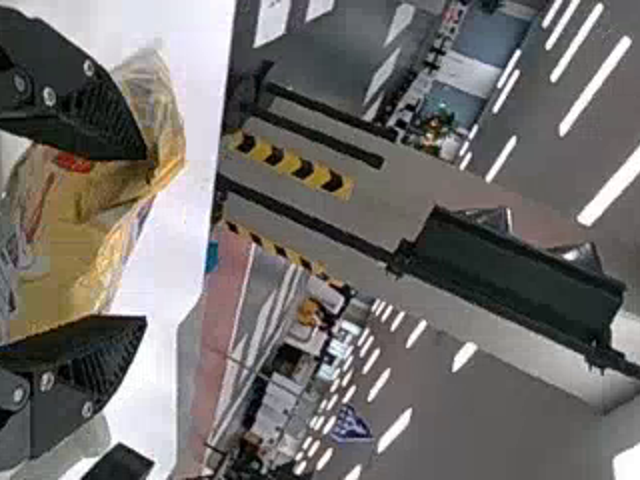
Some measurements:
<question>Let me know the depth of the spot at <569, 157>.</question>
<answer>roughly 5.23 metres</answer>
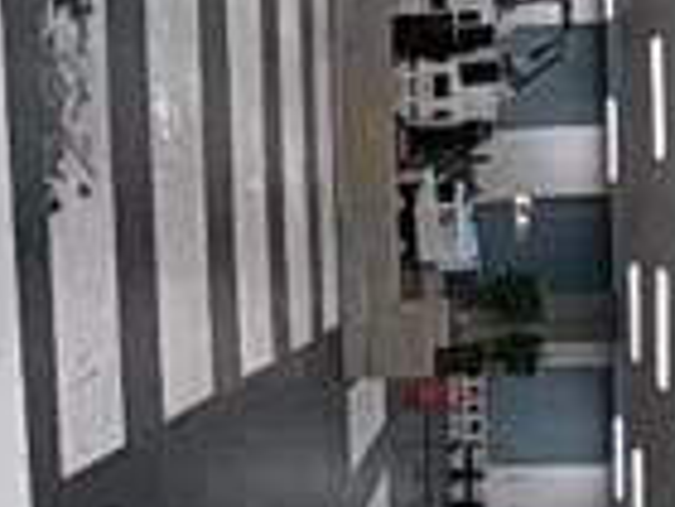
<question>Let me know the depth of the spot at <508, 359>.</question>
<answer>roughly 13.06 metres</answer>
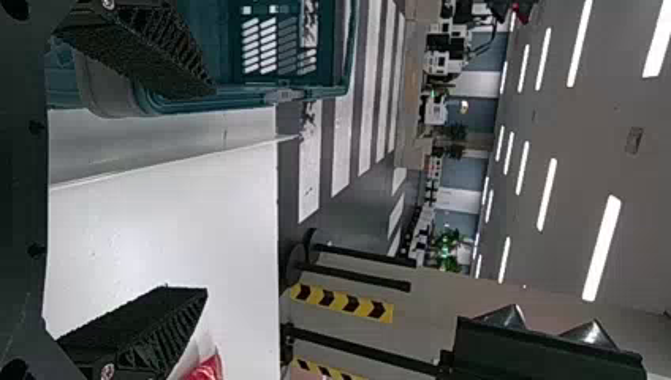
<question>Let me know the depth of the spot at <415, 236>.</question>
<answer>roughly 9.83 metres</answer>
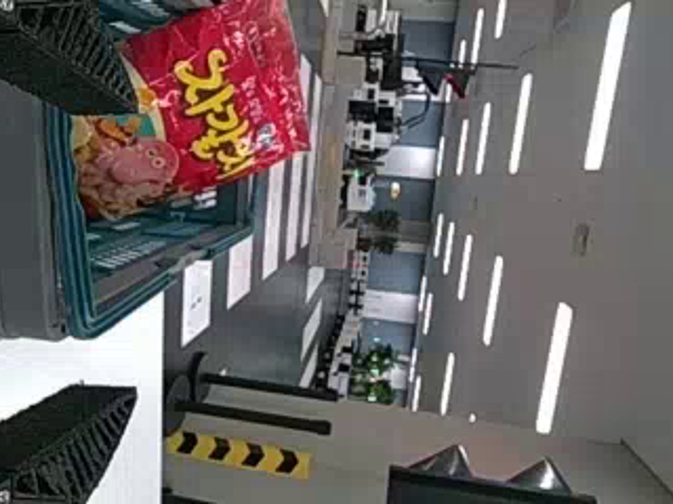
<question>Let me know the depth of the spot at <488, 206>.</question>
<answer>roughly 7.43 metres</answer>
